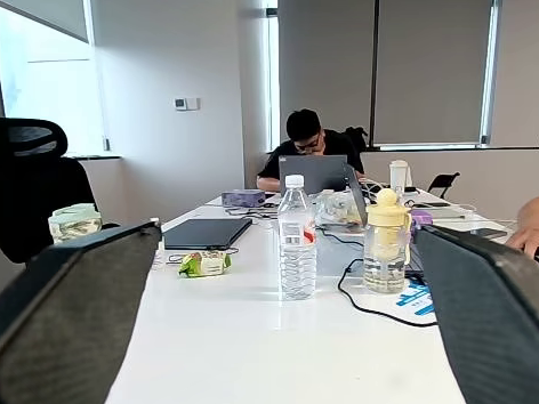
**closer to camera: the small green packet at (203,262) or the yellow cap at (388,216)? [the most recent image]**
yellow cap

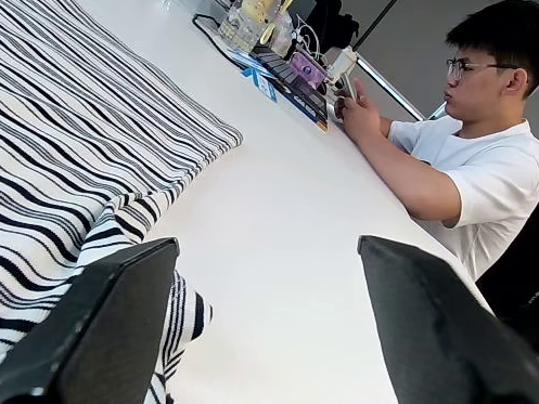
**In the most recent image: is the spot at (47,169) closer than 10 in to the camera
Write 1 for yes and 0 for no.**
1

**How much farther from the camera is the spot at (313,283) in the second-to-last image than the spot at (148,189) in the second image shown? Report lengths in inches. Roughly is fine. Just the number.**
17

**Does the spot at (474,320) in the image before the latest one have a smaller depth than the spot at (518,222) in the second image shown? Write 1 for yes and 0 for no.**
1

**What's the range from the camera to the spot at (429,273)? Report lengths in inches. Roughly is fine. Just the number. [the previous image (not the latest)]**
3

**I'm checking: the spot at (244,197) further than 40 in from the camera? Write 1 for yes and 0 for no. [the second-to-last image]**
1

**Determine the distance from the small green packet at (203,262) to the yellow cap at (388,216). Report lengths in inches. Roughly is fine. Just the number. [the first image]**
16

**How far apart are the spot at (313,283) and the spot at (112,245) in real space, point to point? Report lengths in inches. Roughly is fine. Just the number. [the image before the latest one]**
23

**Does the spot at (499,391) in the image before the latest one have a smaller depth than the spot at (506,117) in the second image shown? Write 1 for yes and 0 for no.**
1

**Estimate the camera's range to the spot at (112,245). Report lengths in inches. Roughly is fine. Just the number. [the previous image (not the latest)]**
3

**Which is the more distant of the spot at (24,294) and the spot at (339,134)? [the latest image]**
spot at (339,134)

